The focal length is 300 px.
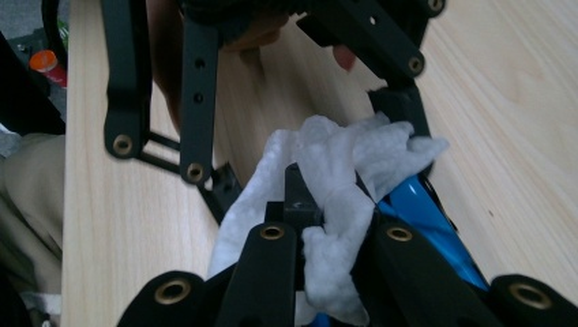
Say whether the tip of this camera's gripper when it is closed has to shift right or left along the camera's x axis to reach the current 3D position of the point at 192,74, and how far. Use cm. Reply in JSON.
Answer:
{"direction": "left", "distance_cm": 3.8}

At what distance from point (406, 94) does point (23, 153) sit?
302 millimetres

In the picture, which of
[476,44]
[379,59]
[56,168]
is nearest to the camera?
[379,59]

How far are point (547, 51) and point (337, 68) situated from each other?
0.12 m

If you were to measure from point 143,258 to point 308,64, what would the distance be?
0.432 feet

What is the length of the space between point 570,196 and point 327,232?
135 mm

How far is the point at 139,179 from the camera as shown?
146 mm

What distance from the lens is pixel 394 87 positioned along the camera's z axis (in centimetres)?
12.0

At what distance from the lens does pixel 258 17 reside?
0.393ft

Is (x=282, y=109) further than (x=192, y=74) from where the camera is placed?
Yes

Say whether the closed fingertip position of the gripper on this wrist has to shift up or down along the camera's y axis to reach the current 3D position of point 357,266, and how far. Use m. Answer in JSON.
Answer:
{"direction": "down", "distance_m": 0.018}

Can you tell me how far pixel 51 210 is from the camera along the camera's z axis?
0.728ft

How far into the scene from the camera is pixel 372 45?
10.5 centimetres

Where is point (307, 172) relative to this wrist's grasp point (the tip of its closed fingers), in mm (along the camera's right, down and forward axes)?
(-4, -4, -29)

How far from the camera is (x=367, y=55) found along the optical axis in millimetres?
111

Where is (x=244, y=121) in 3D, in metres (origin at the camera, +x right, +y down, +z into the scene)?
(-0.023, -0.022, 0.157)

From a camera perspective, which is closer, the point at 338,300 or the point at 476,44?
the point at 338,300

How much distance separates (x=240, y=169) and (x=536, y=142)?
0.15 meters

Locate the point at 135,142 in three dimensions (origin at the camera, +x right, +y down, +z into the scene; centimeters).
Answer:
(-4.5, -0.6, 8.7)

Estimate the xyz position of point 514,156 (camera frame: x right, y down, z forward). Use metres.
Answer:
(0.111, -0.004, 0.144)

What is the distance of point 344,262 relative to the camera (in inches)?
2.60

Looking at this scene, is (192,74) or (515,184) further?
(515,184)

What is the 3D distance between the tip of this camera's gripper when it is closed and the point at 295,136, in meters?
0.02

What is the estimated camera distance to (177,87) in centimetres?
10.4

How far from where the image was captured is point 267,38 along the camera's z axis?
0.14 metres

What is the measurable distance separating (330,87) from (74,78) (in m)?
0.15

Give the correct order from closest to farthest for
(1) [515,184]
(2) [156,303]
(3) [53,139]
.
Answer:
(2) [156,303], (1) [515,184], (3) [53,139]
